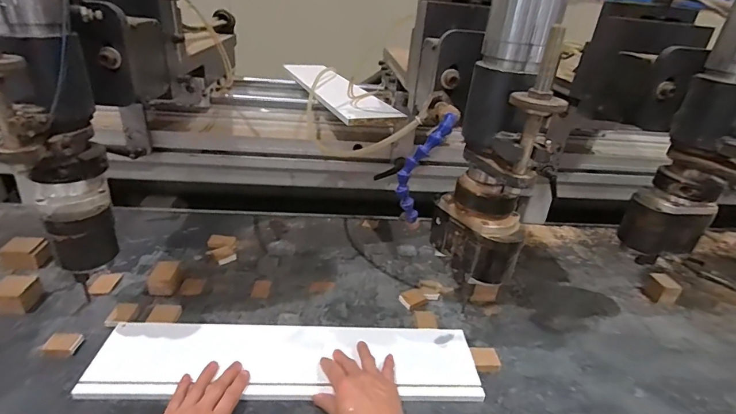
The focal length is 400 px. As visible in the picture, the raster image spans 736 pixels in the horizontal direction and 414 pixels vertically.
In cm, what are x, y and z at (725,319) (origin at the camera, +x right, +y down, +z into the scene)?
(64.3, 20.2, 71.8)

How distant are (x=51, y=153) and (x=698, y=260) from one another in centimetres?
116.6

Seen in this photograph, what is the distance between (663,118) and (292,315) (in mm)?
649

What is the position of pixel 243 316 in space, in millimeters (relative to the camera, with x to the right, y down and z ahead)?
(-197, 173, 633)

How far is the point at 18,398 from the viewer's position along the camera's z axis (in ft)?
1.591

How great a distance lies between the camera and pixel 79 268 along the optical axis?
0.491 m

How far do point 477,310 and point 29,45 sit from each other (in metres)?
0.703

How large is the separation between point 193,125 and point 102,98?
329 mm

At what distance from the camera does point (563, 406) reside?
53.8 centimetres

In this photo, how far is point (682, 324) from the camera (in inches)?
27.60

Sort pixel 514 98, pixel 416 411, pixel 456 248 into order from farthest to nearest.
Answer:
pixel 456 248, pixel 416 411, pixel 514 98

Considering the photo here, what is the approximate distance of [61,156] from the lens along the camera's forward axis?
46.6 cm

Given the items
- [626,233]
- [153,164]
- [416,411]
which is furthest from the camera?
[153,164]

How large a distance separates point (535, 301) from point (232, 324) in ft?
1.726

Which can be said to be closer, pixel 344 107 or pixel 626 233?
pixel 626 233

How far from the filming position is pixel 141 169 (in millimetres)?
833

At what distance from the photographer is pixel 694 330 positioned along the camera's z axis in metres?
0.688

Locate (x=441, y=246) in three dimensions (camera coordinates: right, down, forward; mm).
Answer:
(110, 59, 599)

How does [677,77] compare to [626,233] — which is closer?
[677,77]

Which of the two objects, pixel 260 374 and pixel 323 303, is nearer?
pixel 260 374

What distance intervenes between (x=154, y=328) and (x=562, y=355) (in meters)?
0.616

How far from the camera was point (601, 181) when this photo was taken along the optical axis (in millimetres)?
920

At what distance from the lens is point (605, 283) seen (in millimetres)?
790
